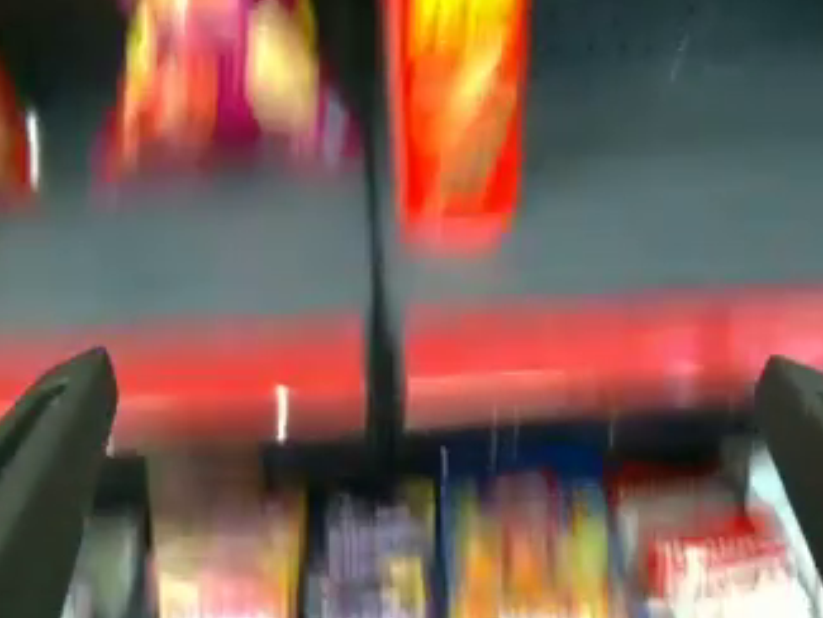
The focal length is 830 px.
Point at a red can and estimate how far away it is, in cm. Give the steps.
Pixel: (454, 89)
Opposite edges: (391, 98), (522, 98)
Span in pixels = 522 − 391 = 131 px
Physical span ≈ 6.3 cm
Distance from the camera = focal length × physical span ÷ span in pixels = 830 × 6.3 ÷ 131 = 39.9 cm
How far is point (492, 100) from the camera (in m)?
0.390
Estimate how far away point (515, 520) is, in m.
0.759
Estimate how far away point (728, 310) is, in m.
0.373
